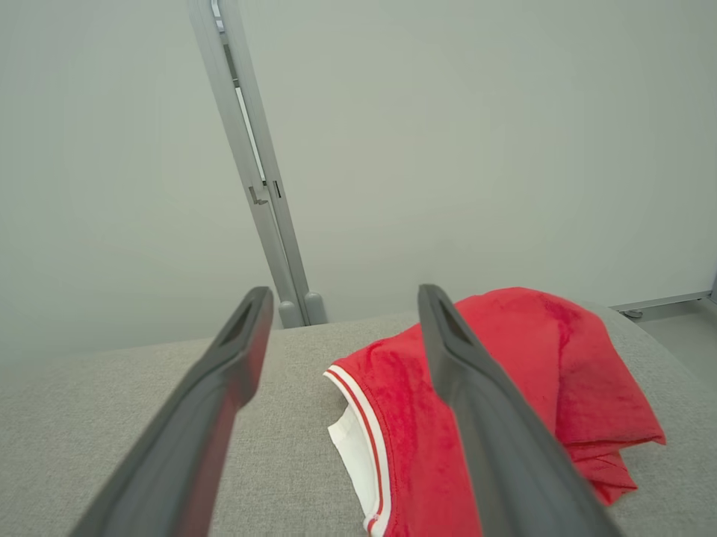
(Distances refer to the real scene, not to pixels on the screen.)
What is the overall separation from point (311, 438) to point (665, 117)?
0.807 metres

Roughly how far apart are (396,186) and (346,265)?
18.8 centimetres

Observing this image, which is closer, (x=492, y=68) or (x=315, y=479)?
(x=315, y=479)

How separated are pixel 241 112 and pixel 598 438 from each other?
64.7cm

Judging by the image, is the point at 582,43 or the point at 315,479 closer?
the point at 315,479

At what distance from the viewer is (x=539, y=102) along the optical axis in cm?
64.6

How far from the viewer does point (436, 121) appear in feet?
2.134

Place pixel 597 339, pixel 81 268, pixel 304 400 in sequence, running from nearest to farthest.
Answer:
pixel 597 339 < pixel 304 400 < pixel 81 268

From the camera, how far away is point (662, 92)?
25.64 inches

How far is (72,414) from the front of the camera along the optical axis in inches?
15.29

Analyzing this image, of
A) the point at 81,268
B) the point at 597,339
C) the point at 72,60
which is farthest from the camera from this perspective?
the point at 81,268

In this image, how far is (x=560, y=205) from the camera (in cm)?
73.1

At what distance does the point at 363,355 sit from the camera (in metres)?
0.330

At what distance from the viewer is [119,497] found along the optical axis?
5.3cm

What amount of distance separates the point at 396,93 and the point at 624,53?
0.386m

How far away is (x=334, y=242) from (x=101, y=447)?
0.505 meters

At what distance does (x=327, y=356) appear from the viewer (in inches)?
16.24

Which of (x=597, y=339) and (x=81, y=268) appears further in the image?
(x=81, y=268)

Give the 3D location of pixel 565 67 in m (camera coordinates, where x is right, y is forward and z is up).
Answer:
(0.346, 0.625, 0.338)

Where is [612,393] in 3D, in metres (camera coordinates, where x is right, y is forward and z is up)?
(0.170, 0.253, -0.084)

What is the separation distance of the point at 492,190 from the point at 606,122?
0.223 meters

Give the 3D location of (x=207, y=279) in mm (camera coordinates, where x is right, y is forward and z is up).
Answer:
(-316, 745, -23)

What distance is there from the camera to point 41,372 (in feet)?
1.588
